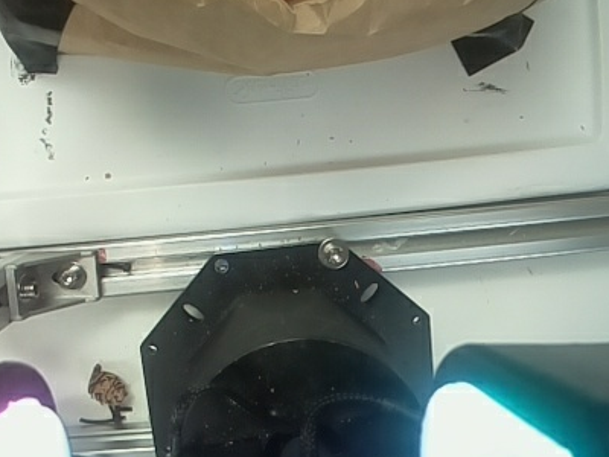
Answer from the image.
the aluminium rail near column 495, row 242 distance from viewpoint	28.6 cm
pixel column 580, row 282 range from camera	30.1 cm
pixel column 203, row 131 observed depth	26.0 cm
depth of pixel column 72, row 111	24.9 cm
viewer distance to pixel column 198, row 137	26.0 cm
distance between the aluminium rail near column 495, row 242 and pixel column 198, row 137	17.0 cm
